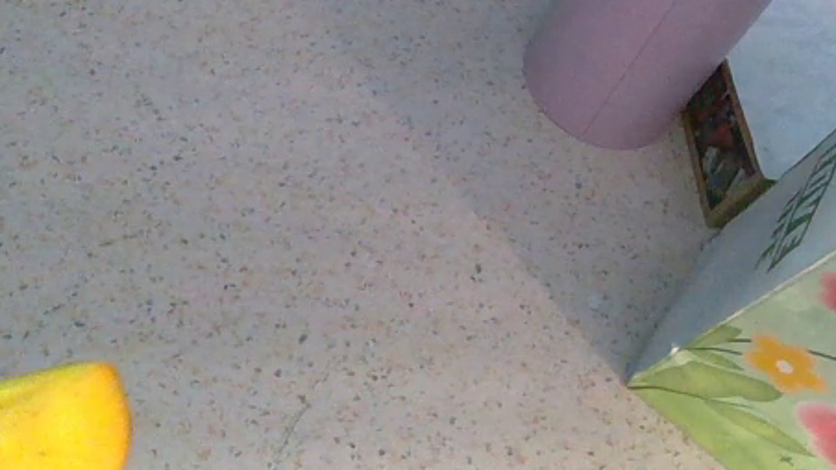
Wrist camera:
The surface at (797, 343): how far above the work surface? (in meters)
0.112 m
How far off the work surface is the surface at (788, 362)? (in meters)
0.100 m
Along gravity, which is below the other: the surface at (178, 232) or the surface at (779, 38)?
the surface at (178, 232)
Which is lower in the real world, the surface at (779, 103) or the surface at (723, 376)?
the surface at (779, 103)
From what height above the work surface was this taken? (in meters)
0.331 m
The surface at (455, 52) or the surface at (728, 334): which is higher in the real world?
the surface at (728, 334)
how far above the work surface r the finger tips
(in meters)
0.239 m
